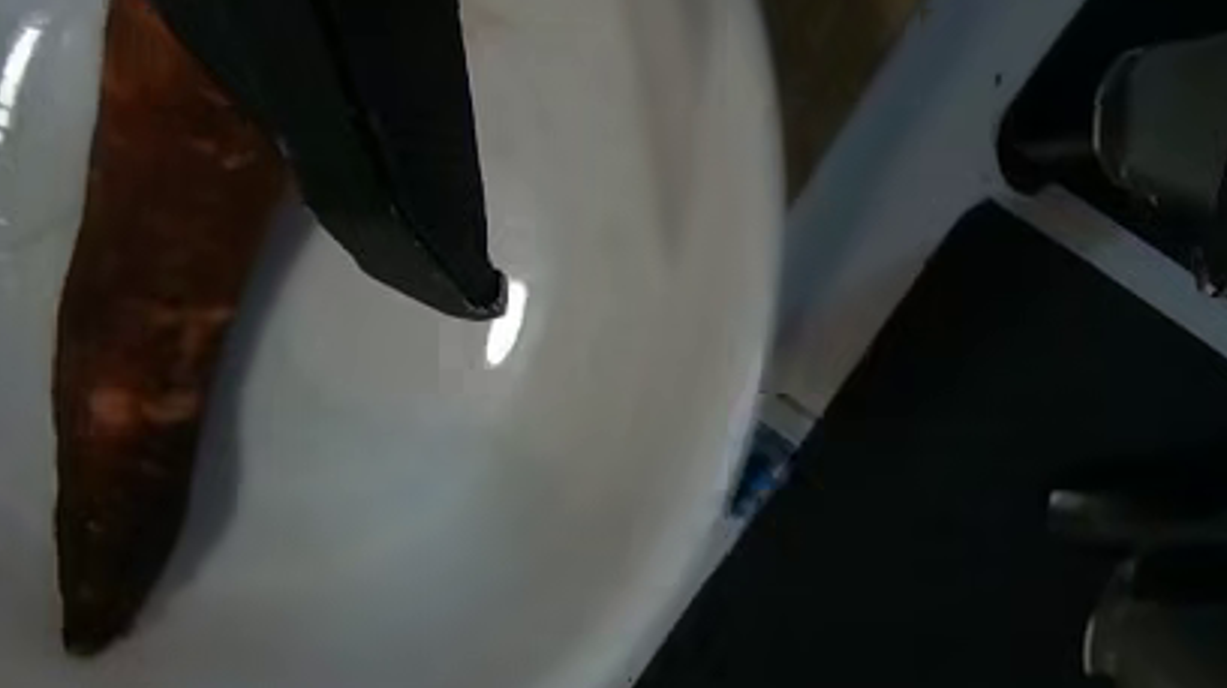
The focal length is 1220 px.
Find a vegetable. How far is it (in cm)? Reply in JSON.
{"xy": [142, 322], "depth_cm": 16.6}
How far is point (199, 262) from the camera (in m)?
0.167
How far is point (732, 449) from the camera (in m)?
0.147
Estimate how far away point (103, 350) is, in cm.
16.7
